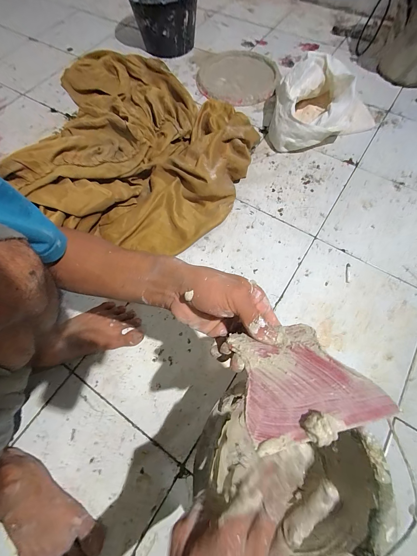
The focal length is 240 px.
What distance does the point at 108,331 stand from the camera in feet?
1.732

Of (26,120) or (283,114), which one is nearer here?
(283,114)

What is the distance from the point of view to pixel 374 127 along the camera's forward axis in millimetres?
780

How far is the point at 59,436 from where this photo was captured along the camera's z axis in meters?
0.481

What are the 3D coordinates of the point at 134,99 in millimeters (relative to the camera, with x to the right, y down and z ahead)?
(-267, -642, 871)

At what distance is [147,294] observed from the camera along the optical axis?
0.282 m

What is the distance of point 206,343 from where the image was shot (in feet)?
1.777

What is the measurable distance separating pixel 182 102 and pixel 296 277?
2.311 ft

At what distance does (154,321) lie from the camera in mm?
564

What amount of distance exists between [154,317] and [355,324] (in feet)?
1.529

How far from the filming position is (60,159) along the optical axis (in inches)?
24.45

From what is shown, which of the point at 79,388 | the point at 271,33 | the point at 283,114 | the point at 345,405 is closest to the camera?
the point at 345,405

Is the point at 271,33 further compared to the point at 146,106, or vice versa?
the point at 271,33

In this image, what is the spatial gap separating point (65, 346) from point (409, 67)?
1330 millimetres

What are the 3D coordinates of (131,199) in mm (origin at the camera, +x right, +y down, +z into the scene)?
(-212, -217, 667)

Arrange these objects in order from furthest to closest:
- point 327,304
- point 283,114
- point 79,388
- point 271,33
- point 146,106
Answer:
point 271,33, point 146,106, point 283,114, point 327,304, point 79,388

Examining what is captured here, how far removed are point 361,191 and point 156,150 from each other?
0.617 m

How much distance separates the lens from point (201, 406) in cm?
48.8

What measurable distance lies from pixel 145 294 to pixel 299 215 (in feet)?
1.792

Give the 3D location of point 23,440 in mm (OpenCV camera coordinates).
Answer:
(-366, 321, 478)

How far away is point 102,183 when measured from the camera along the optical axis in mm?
637

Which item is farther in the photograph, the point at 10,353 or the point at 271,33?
the point at 271,33

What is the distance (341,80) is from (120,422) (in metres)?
1.061
